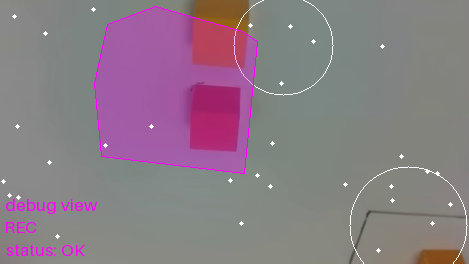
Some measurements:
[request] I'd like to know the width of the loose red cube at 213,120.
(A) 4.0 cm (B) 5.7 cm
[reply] A
